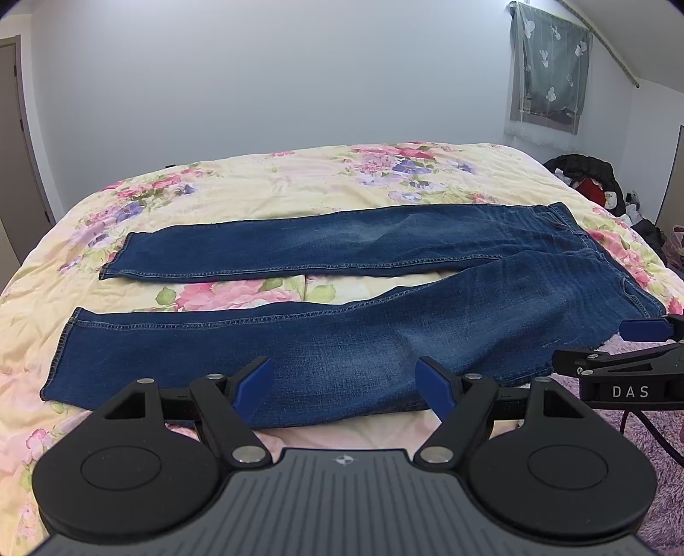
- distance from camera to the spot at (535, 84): 164 centimetres
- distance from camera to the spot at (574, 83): 161 centimetres
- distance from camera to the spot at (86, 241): 58 centimetres
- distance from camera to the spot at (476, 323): 37 centimetres
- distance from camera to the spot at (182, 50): 134 centimetres
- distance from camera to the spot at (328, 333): 38 centimetres
